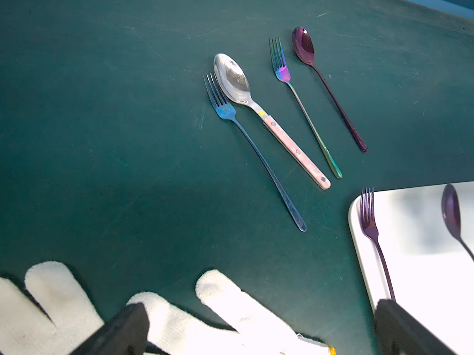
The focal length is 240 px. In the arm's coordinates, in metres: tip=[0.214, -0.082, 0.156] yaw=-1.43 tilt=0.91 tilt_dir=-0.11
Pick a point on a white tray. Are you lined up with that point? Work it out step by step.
White tray: at (431, 266)
Where the gripper would land if lowered vertically: (216, 287)
Error right in the image ≈ 0.271 m
Error up in the image ≈ 0.017 m
Image right, in the arm's axes = (cos(yaw), sin(yaw)) = (cos(-1.43), sin(-1.43)) = (0.140, -0.990)
Image up, in the arm's axes = (-sin(yaw), cos(yaw)) = (0.990, 0.140)
Move = error right × image right + error up × image up = 0.271 × (0.140, -0.990) + 0.017 × (0.990, 0.140) = (0.055, -0.266) m
Target = tip + move = (0.214, -0.082) + (0.055, -0.266) = (0.269, -0.348) m
Length of the move = √(0.055² + (-0.266)²) = 0.272 m
Lined up (within 0.02 m)? 0.272 ≥ 0.02, so no
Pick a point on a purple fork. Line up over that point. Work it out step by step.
Purple fork: at (368, 219)
Where the gripper would land if lowered vertically: (216, 287)
Error right in the image ≈ 0.180 m
Error up in the image ≈ 0.066 m
Image right, in the arm's axes = (cos(yaw), sin(yaw)) = (cos(-1.43), sin(-1.43)) = (0.140, -0.990)
Image up, in the arm's axes = (-sin(yaw), cos(yaw)) = (0.990, 0.140)
Move = error right × image right + error up × image up = 0.180 × (0.140, -0.990) + 0.066 × (0.990, 0.140) = (0.091, -0.169) m
Target = tip + move = (0.214, -0.082) + (0.091, -0.169) = (0.305, -0.251) m
Length of the move = √(0.091² + (-0.169)²) = 0.192 m
Lined up before the move (within 0.02 m)? 0.192 ≥ 0.02, so no
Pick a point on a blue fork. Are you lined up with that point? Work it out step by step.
Blue fork: at (224, 110)
Where the gripper would land if lowered vertically: (216, 287)
Error right in the image ≈ -0.002 m
Error up in the image ≈ 0.185 m
Image right, in the arm's axes = (cos(yaw), sin(yaw)) = (cos(-1.43), sin(-1.43)) = (0.140, -0.990)
Image up, in the arm's axes = (-sin(yaw), cos(yaw)) = (0.990, 0.140)
Move = error right × image right + error up × image up = -0.002 × (0.140, -0.990) + 0.185 × (0.990, 0.140) = (0.183, 0.028) m
Target = tip + move = (0.214, -0.082) + (0.183, 0.028) = (0.397, -0.054) m
Length of the move = √(0.183² + 0.028²) = 0.185 m
Lined up (within 0.02 m)? 0.185 ≥ 0.02, so no
